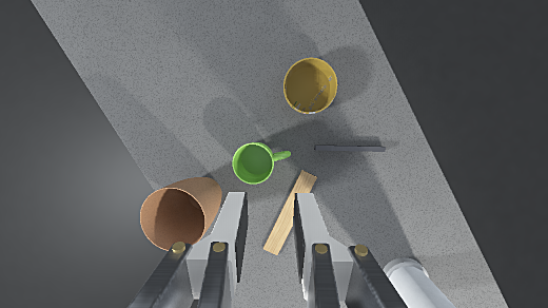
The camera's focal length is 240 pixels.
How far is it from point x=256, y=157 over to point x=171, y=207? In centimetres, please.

Roughly 18.2 cm.

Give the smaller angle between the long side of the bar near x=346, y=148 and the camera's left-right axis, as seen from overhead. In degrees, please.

Roughly 1°.

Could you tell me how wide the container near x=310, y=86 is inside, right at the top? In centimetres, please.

Roughly 8.8 cm.

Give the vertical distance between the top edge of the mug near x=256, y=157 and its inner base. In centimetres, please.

Roughly 6.4 cm.

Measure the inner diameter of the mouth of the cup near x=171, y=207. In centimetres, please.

Roughly 9.6 cm.

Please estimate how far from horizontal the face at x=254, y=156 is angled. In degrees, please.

Roughly 0°.

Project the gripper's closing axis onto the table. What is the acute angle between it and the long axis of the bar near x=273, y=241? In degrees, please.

Roughly 66°.

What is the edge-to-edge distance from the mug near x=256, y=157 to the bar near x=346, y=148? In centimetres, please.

Roughly 5.0 cm.

